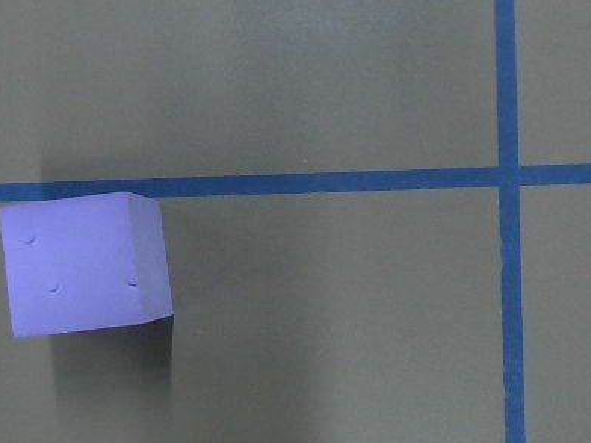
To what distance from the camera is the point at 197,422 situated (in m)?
0.366

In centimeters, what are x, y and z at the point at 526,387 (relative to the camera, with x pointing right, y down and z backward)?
(11.8, 8.5, -35.8)

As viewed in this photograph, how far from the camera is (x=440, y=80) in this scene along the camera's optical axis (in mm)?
370

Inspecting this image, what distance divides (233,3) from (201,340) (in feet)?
0.594

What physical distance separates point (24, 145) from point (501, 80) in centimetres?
25.6

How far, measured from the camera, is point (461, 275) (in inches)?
14.31

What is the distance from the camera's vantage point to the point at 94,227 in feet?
1.025

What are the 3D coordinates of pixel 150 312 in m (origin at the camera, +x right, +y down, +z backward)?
(-0.068, 0.043, -0.323)

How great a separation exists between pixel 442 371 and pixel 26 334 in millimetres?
206

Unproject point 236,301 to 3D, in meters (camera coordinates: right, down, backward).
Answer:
(-0.031, 0.043, -0.368)

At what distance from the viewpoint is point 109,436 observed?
1.205 feet

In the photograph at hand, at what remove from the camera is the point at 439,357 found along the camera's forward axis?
0.361m

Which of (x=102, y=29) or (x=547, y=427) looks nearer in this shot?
(x=547, y=427)

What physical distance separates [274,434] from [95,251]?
137mm

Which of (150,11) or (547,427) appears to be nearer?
(547,427)

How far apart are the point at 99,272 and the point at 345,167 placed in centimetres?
13.9

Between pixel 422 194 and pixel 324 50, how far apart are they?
92 millimetres

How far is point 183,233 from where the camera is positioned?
37.2 centimetres

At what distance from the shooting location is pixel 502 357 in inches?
14.17

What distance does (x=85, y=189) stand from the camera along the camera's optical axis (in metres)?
0.376
